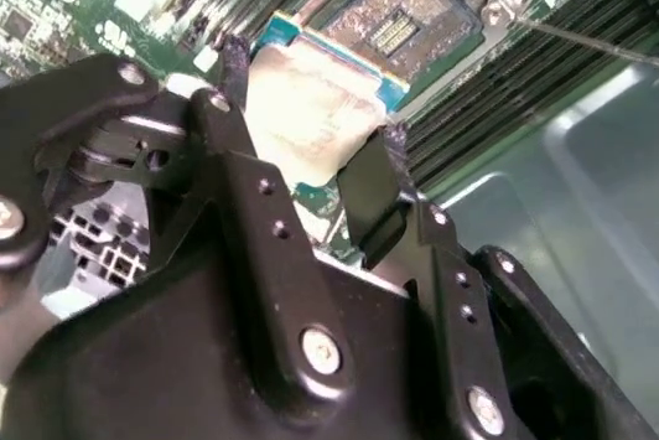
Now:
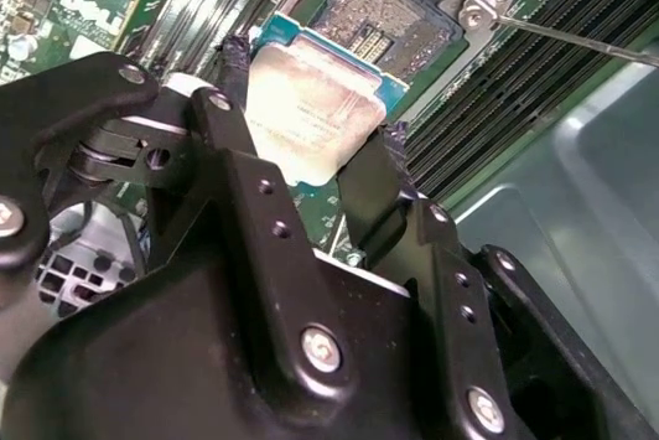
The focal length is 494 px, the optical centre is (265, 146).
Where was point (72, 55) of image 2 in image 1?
[116, 5]
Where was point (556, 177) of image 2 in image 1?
[545, 168]
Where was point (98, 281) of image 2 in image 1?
[97, 233]
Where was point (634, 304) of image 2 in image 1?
[608, 274]
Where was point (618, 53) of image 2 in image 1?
[623, 54]
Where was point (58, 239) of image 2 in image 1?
hidden
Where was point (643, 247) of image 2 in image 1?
[619, 228]
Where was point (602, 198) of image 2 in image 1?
[586, 187]
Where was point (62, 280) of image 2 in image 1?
[63, 227]
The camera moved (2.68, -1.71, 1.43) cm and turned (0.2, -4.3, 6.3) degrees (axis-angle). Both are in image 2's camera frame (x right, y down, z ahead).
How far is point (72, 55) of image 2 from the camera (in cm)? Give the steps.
In image 1: (116, 5)
Lens distortion: small
Without the rotation = (116, 5) rotated by (-0.2, 4.3, -6.3) degrees = (142, 25)
Shift in x = 142 - 72 = 70 px
Pixels from centre = 142 - 265 = -123 px
Depth = (focal length · move right - pixels from centre · move ahead) / shift = (494 · 2.68 - (-123) · 1.43) / 70 = (1323.92 - (-175.89)) / 70 = 1499.81 / 70 = 21.4 cm
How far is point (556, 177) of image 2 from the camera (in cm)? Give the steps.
In image 1: (545, 168)
Lens distortion: small
Without the rotation = (545, 168) rotated by (-0.2, 4.3, -6.3) degrees = (597, 136)
Shift in x = 597 - 556 = 41 px
Pixels from centre = 597 - 265 = 332 px
Depth = (focal length · move right - pixels from centre · move ahead) / shift = (494 · 2.68 - 332 · 1.43) / 41 = (1323.92 - 474.76) / 41 = 849.16 / 41 = 20.7 cm
